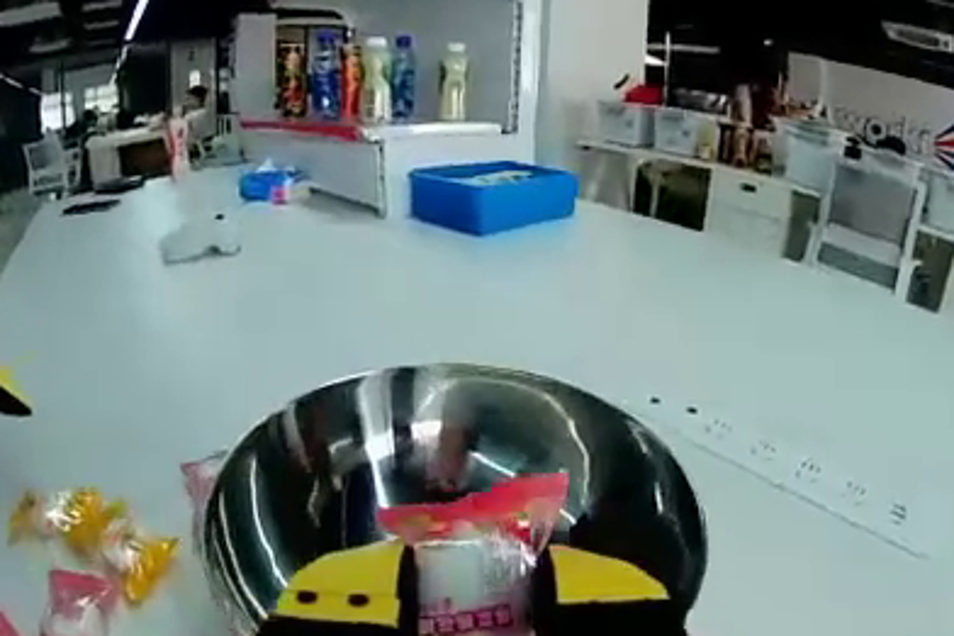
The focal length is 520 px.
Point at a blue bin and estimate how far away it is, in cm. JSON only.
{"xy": [483, 210], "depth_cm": 82.5}
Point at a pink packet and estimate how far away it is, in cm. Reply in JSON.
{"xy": [81, 600], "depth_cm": 17.6}
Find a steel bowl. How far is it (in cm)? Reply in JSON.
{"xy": [363, 444], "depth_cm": 24.8}
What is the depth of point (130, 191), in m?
1.295
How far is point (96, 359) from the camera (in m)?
0.423
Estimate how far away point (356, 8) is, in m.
1.240
